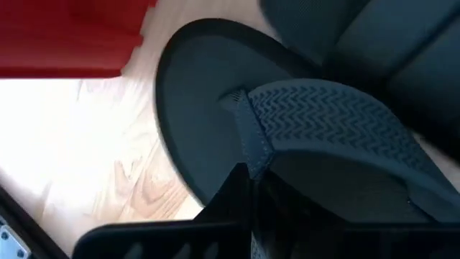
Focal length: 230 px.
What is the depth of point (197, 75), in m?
0.152
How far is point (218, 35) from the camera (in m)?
0.138
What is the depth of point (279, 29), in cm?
12.0
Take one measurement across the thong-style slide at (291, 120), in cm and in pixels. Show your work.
Actual span ≈ 15.1 cm
Endpoints: (156, 105), (411, 135)
Span in the image = sqrt((411 - 156)^2 + (135 - 105)^2) = 257 px
